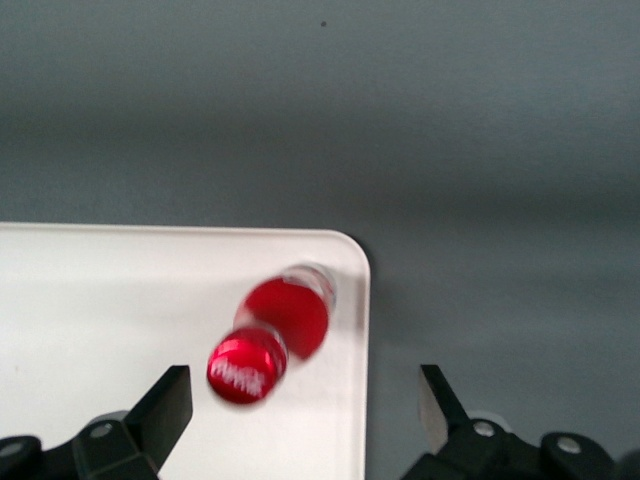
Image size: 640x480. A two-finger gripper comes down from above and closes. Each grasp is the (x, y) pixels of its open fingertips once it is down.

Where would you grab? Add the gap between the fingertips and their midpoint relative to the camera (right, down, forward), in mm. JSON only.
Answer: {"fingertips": [[211, 320], [303, 381]], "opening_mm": 55, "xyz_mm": [-34, 55, 192]}

